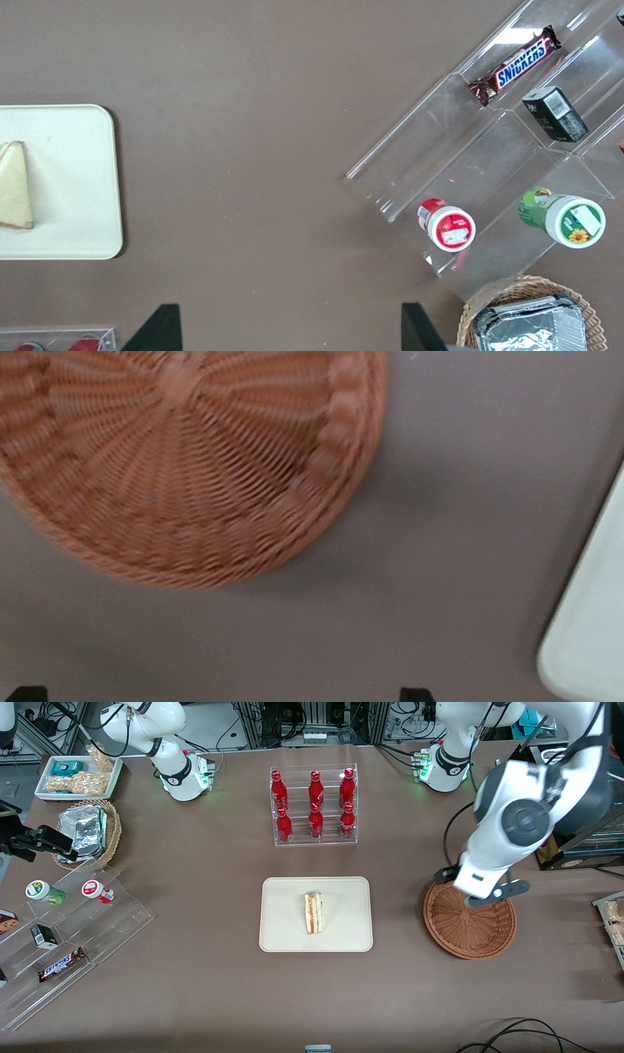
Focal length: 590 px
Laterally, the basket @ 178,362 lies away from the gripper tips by 5.7 centimeters left.
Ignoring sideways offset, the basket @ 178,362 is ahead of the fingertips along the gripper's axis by 29.8 centimeters.
